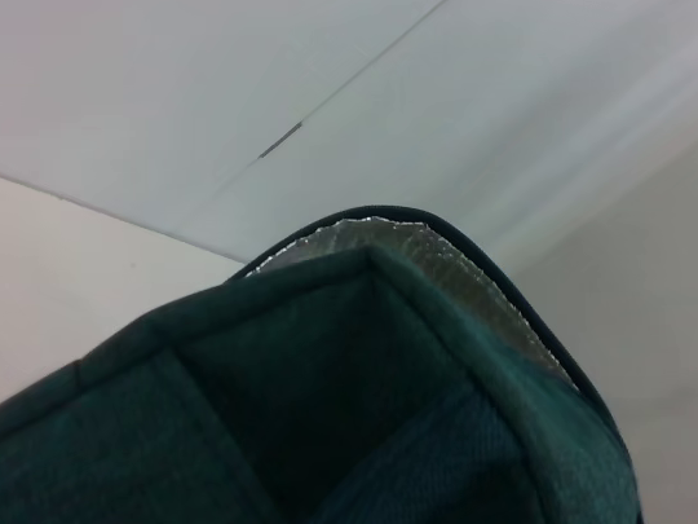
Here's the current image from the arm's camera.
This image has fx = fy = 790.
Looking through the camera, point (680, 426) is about 1531 millimetres away.
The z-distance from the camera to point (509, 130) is 883 millimetres.
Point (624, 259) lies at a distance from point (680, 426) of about 340 millimetres.
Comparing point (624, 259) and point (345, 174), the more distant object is point (624, 259).
